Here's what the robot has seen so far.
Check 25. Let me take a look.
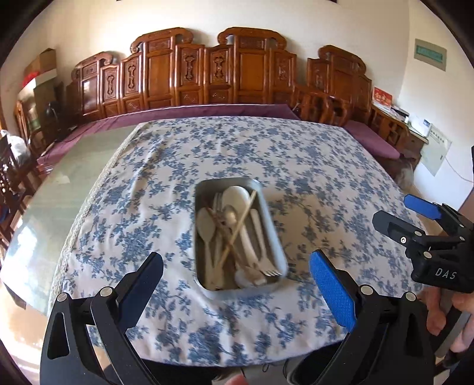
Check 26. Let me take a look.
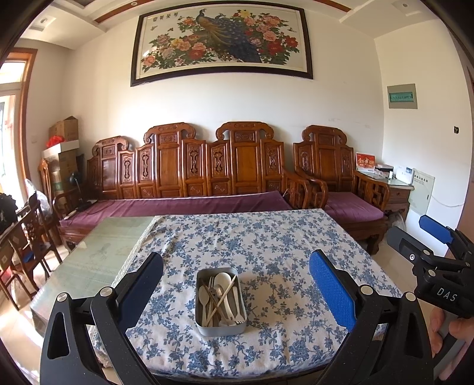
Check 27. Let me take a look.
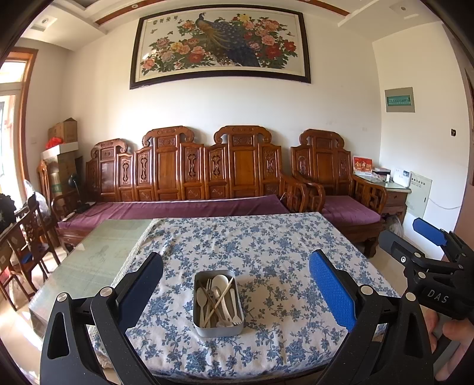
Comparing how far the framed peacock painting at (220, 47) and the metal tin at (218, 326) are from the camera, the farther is the framed peacock painting.
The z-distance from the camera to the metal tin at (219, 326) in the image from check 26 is 37.3 cm.
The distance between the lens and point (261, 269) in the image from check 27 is 61.2 cm.
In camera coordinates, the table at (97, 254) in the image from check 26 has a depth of 61.4 cm.
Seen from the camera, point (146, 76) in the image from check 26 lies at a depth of 131.4 cm.
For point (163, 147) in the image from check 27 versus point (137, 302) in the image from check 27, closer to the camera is point (137, 302) in the image from check 27.
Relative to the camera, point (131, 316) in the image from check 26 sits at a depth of 6.6 cm.
